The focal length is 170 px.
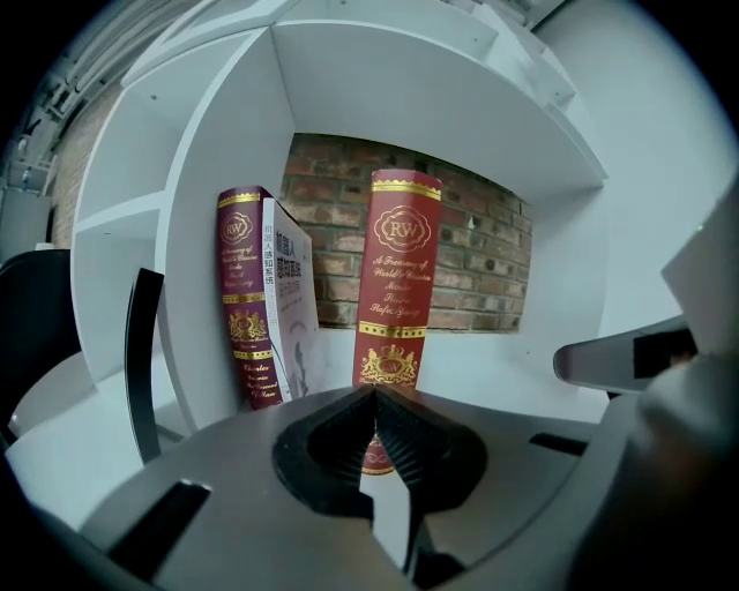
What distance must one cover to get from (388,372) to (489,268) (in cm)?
52.9

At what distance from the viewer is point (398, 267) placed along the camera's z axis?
0.107 m

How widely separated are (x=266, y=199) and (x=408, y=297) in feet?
0.487

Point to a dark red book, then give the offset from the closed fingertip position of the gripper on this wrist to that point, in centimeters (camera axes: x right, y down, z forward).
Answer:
(240,299), offset (-13.3, -5.0, 3.5)

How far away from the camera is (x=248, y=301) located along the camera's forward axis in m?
0.147

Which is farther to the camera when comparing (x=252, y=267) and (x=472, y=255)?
(x=472, y=255)

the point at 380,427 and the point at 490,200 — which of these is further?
the point at 490,200

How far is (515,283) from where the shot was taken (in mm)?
511

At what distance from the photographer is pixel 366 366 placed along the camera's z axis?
12.0cm

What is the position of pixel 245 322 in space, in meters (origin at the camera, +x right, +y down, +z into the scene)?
(-0.123, 0.026, 0.149)

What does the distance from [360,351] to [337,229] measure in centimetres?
35.3

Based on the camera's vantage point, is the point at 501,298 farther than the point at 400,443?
Yes

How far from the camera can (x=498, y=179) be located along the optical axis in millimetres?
358

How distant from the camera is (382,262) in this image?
10.8cm

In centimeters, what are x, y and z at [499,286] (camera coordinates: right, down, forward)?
(42.5, -3.2, 49.9)

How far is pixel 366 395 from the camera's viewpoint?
0.094 m

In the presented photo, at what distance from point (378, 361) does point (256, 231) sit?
15.6cm

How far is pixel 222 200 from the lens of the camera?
13.0 centimetres
